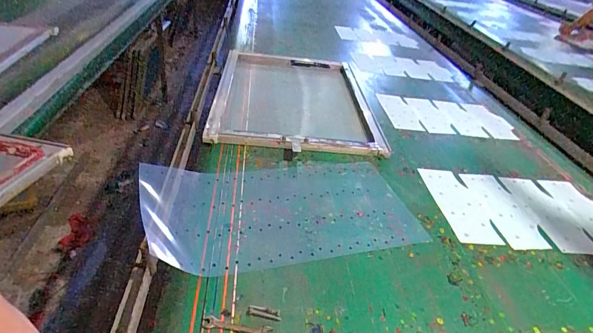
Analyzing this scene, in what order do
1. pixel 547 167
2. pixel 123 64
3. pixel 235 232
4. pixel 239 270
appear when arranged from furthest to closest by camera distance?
1. pixel 123 64
2. pixel 547 167
3. pixel 235 232
4. pixel 239 270

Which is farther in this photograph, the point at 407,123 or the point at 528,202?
the point at 407,123

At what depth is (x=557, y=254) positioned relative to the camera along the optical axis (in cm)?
83.4

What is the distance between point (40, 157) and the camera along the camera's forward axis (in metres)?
0.765

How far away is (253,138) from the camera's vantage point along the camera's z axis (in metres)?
1.041

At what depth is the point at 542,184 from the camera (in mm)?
1057

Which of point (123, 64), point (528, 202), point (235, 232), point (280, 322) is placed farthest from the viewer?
point (123, 64)

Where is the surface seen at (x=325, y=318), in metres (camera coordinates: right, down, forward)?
(0.050, 0.261, 0.640)

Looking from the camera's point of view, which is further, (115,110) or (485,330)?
(115,110)

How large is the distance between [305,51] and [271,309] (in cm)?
196.1

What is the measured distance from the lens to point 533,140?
4.193ft

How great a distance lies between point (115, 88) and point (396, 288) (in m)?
2.324

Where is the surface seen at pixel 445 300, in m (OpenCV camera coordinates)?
(0.279, 0.252, 0.699)

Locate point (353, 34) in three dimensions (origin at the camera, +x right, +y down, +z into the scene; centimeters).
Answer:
(33.2, -77.0, 216.3)

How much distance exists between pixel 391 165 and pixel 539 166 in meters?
0.491

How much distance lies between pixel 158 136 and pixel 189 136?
1.584m

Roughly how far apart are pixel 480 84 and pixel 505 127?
0.449 m

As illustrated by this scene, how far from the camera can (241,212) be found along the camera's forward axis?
2.700ft

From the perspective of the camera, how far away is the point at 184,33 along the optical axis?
106.83 inches

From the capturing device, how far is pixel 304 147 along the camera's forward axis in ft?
3.449

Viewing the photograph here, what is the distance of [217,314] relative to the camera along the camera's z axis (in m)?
0.614

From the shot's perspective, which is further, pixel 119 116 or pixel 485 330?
pixel 119 116

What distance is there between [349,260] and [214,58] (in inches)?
40.18
